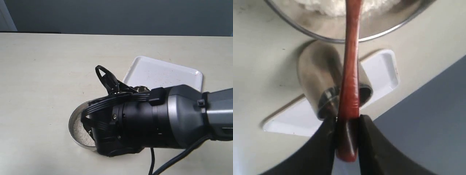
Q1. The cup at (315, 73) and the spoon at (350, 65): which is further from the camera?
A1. The cup

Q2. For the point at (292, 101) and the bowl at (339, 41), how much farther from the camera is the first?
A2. Around 167 millimeters

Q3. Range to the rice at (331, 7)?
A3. Around 126 millimeters

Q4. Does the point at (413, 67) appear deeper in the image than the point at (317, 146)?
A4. Yep

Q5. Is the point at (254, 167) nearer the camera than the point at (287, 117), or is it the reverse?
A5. The point at (287, 117)

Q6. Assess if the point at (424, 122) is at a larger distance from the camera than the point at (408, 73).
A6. Yep

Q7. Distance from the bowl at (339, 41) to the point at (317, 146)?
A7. Around 73 millimeters

